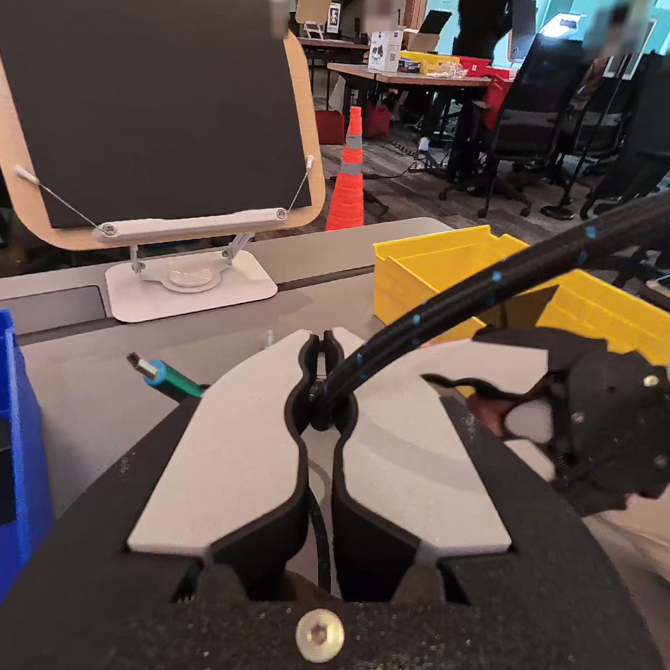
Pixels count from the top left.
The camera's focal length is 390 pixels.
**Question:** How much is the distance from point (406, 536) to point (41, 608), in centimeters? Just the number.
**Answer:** 5.5

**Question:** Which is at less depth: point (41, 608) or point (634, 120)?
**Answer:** point (41, 608)

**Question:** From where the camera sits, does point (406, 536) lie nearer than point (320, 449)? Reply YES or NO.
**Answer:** YES

